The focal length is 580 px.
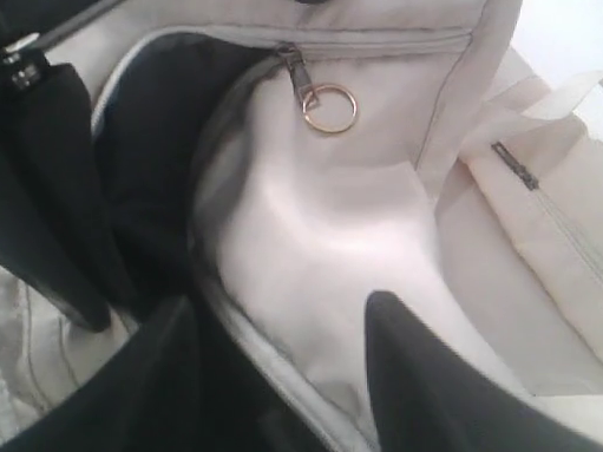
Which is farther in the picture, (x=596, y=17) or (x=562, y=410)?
(x=596, y=17)

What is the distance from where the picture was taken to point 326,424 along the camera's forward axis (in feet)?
0.669

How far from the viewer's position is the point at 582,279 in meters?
0.353

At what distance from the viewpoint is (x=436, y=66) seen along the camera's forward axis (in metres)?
0.310

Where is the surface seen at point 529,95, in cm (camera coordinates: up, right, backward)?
(8.7, 14.9, -38.9)

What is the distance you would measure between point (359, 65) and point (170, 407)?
238 millimetres

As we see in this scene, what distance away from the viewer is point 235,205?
0.244 m

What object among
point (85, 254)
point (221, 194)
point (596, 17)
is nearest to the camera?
point (85, 254)

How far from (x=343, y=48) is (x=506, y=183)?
0.464 feet

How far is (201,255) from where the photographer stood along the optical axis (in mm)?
256

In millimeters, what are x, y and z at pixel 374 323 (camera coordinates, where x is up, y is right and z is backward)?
(-18, 13, -109)

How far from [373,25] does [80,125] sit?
0.601ft

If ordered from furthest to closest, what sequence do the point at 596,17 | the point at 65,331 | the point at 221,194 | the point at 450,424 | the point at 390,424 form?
the point at 596,17 > the point at 221,194 > the point at 65,331 > the point at 390,424 > the point at 450,424

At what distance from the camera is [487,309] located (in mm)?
337

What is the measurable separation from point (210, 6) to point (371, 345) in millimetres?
190

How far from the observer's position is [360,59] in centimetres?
29.9

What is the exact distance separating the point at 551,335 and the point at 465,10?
0.603 ft

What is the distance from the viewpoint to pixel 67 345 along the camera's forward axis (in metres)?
0.197

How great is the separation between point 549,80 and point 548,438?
0.462 meters

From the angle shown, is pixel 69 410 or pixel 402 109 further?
pixel 402 109

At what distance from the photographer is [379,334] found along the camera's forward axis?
0.347ft

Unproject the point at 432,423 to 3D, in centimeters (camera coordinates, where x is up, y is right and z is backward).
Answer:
(-2.5, 1.7, -7.9)

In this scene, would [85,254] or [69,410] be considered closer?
[69,410]
